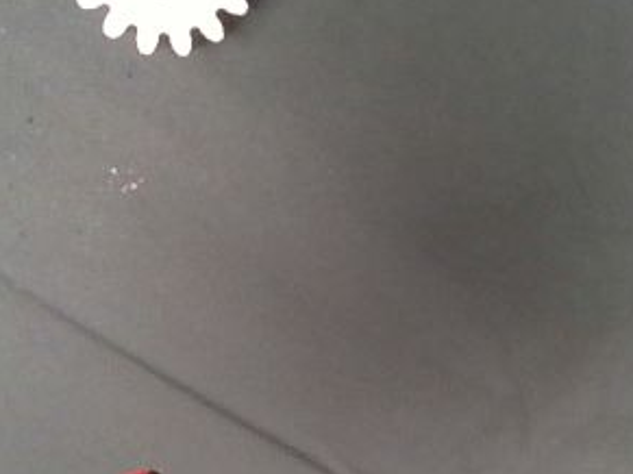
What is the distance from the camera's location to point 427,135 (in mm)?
225

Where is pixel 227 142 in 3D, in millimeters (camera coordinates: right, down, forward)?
(-23, -24, 225)

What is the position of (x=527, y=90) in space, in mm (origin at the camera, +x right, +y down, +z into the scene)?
(55, -38, 222)

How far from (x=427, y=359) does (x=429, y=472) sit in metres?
0.038

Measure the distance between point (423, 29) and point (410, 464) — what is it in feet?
0.415

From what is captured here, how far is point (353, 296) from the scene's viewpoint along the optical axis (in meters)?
0.238

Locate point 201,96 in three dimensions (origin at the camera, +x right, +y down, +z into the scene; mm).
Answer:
(-29, -35, 222)

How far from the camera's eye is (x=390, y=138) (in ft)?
0.739

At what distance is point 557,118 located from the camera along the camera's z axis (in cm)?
22.4

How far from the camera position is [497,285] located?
0.237 m

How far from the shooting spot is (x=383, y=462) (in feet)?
0.829

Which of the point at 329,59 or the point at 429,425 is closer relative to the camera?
the point at 329,59

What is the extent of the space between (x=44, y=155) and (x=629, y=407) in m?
0.182

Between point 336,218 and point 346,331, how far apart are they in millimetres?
33

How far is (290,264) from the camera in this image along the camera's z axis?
23.5 centimetres

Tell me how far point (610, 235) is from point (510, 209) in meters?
0.030

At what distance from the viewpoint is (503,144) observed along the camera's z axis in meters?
0.226

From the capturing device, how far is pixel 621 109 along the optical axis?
223 mm

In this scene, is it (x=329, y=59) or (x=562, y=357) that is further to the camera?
(x=562, y=357)

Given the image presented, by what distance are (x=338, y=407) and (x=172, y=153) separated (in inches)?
3.42
